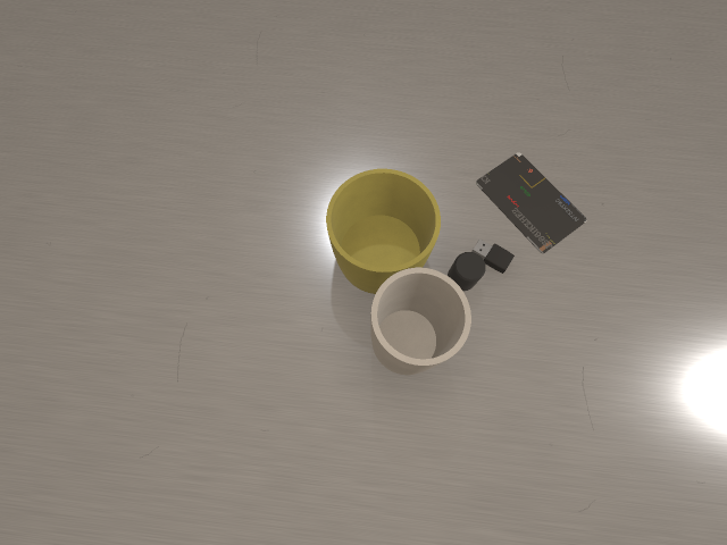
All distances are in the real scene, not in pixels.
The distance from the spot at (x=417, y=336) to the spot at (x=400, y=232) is 9 cm.
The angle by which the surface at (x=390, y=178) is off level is 88°.
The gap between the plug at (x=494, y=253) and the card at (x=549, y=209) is 2 cm.
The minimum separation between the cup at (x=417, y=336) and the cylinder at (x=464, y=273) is 3 cm.
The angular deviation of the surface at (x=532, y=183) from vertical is 90°.
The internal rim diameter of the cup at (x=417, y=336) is 5 cm.
